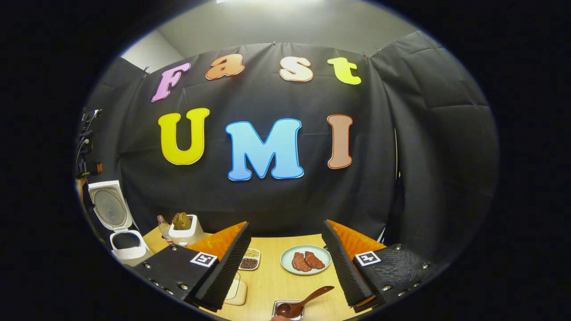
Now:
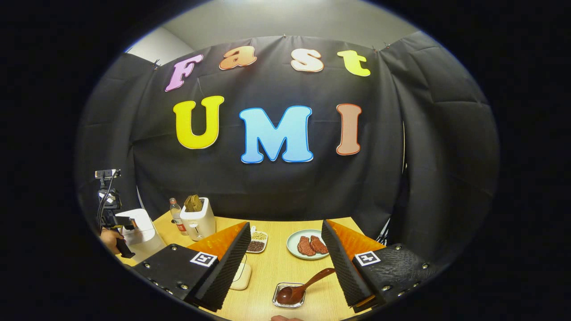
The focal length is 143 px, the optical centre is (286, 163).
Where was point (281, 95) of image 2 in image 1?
[269, 107]
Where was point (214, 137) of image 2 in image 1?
[200, 152]
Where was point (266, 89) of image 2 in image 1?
[253, 101]
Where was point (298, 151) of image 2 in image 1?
[287, 167]
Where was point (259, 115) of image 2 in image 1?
[246, 129]
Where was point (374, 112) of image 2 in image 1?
[365, 122]
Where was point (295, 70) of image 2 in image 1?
[283, 80]
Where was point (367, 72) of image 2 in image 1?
[358, 80]
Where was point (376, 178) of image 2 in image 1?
[369, 190]
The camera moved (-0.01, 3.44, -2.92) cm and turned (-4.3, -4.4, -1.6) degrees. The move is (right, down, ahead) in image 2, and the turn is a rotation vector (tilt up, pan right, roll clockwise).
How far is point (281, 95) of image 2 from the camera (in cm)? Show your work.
In image 1: (269, 107)
Lens distortion: too large to triangulate
Depth by eye ≈ 62.6 cm
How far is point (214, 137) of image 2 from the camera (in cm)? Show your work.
In image 1: (200, 152)
Lens distortion: too large to triangulate
Depth by eye ≈ 63.4 cm
